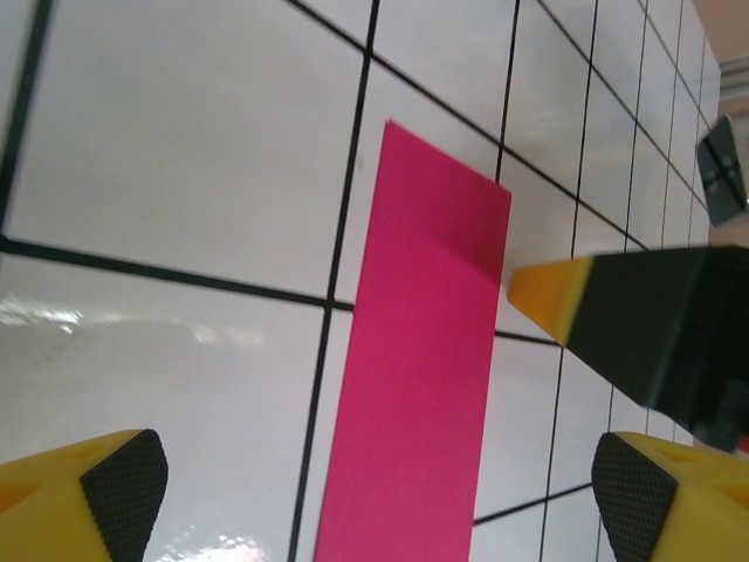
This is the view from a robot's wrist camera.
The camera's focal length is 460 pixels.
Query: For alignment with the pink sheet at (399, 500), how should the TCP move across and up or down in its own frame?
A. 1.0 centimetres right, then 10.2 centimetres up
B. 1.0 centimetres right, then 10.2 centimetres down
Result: B.
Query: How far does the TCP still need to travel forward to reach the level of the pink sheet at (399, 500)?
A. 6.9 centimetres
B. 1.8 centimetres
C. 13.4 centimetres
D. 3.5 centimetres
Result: A.
